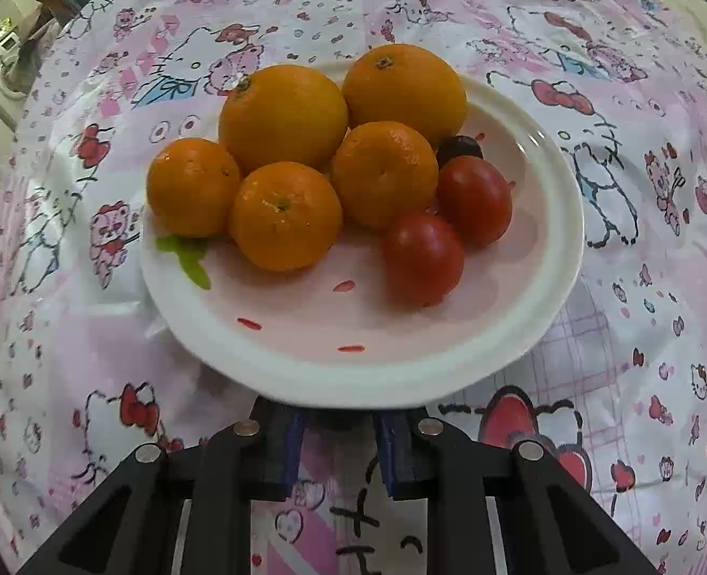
**Question:** Looking at this photo, what's the depth of point 332,537?
A: 1.8 cm B: 3.1 cm C: 9.4 cm D: 5.4 cm
**Answer:** C: 9.4 cm

**Question:** At what distance from the camera does point 333,549 appear?
A: 9.1 cm B: 13.4 cm C: 19.6 cm D: 28.7 cm
**Answer:** A: 9.1 cm

**Question:** If I'm looking through this camera, how far away is point 387,68?
A: 3.2 cm B: 6.3 cm C: 12.3 cm D: 24.1 cm
**Answer:** C: 12.3 cm

**Question:** Find the distance between point 77,337 and the camera.
A: 7.7 cm B: 12.0 cm C: 29.2 cm D: 18.7 cm
**Answer:** B: 12.0 cm

**Question:** Range to point 318,188?
A: 83.3 cm B: 43.3 cm C: 22.5 cm D: 11.7 cm
**Answer:** D: 11.7 cm

**Question:** Now find how far point 362,264 is from point 332,537.
A: 10.8 cm B: 19.2 cm
**Answer:** A: 10.8 cm

**Question:** Point 210,292 is how far from the camera?
A: 50.6 cm B: 12.2 cm C: 31.5 cm D: 19.6 cm
**Answer:** B: 12.2 cm

**Question:** From this vantage point, how far off is point 362,264?
A: 21.2 cm B: 32.7 cm C: 50.5 cm D: 13.7 cm
**Answer:** D: 13.7 cm

